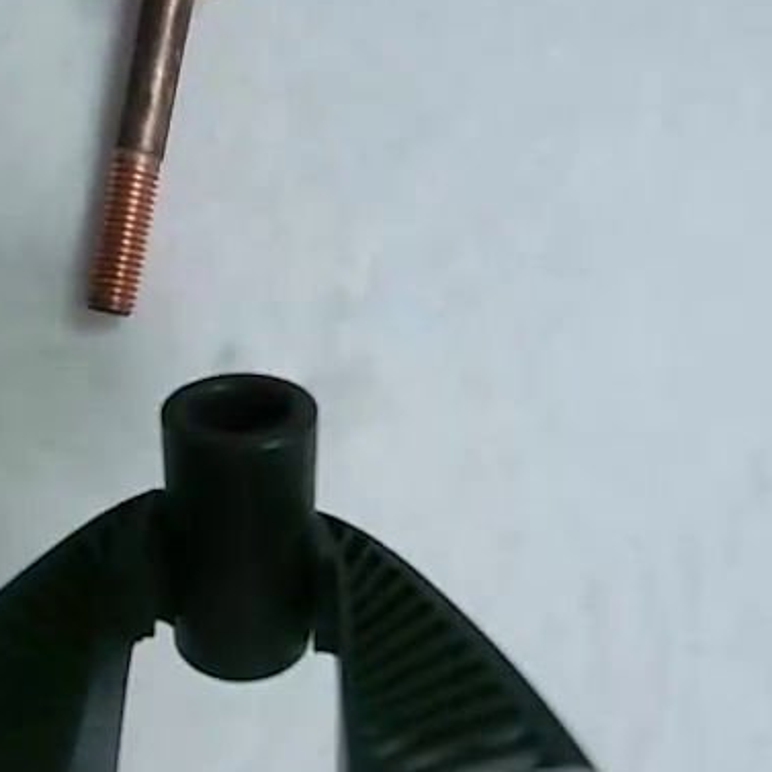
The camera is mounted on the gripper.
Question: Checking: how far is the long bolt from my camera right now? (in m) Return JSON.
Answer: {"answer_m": 0.171}

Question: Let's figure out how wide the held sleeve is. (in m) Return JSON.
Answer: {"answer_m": 0.020}

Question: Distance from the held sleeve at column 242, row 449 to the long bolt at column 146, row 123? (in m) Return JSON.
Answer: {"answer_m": 0.083}

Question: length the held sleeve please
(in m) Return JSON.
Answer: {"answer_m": 0.043}

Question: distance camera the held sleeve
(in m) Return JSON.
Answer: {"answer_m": 0.115}

